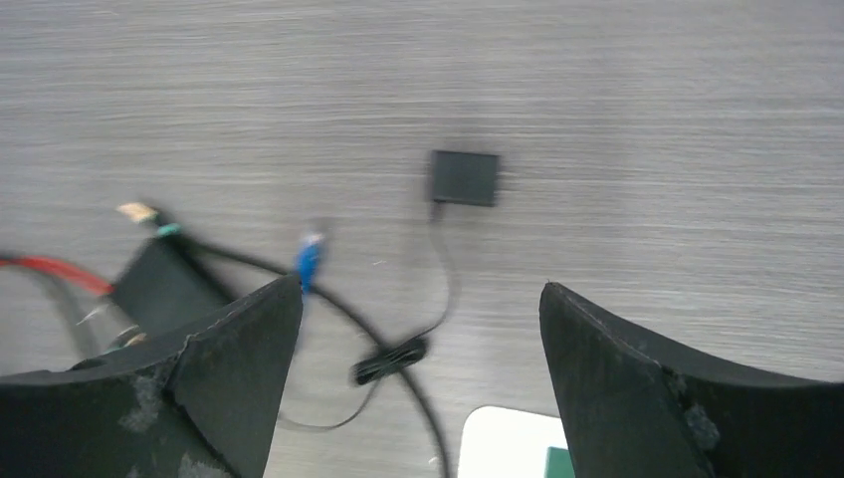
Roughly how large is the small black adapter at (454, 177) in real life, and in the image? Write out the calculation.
Real size ≈ 4.6 cm
Endpoints: (429, 176), (498, 181)
Size in the image = √((498 − 429)² + (181 − 176)²) = 69 px
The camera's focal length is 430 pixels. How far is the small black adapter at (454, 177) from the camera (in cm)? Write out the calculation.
Depth = focal length × real size / size in the image = 430 × 4.6 / 69 = 28.7 cm
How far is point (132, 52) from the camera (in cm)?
35.2
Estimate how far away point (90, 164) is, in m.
0.358
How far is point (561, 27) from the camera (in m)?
0.304
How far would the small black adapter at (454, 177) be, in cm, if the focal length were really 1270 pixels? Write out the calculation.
Depth = focal length × real size / size in the image = 1270 × 4.6 / 69 = 84.7 cm
